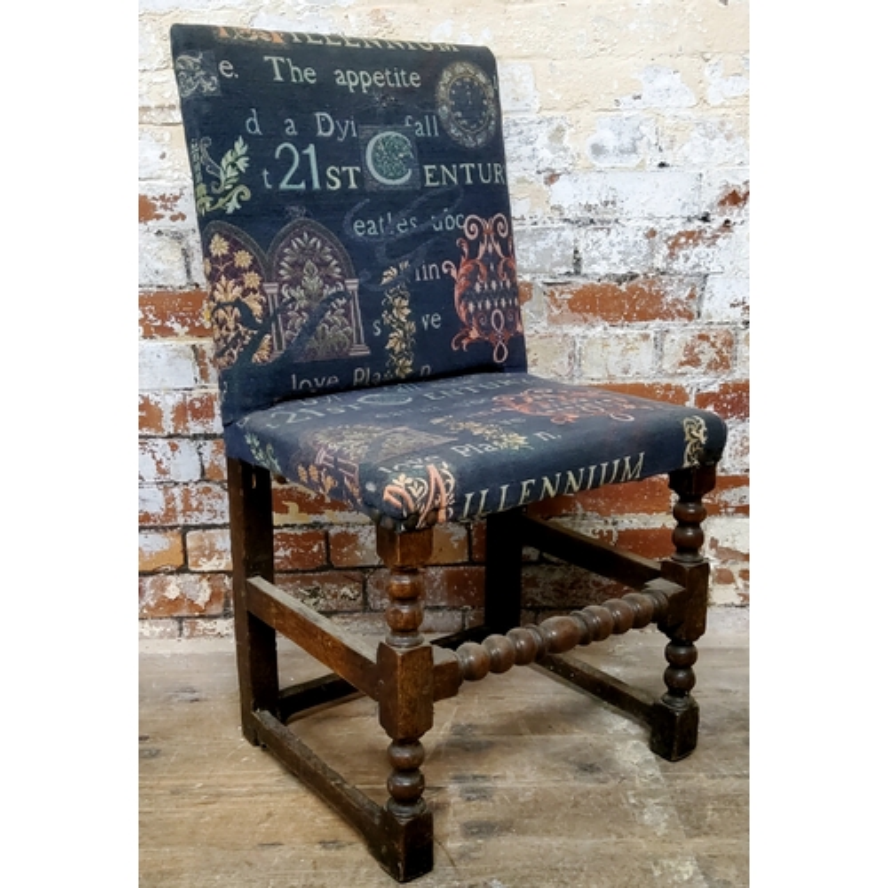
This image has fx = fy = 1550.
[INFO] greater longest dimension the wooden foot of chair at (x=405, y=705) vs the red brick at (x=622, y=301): wooden foot of chair
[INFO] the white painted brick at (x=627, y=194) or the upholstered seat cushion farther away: white painted brick
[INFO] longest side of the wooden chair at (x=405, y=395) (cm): 106
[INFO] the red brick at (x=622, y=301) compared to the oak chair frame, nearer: oak chair frame
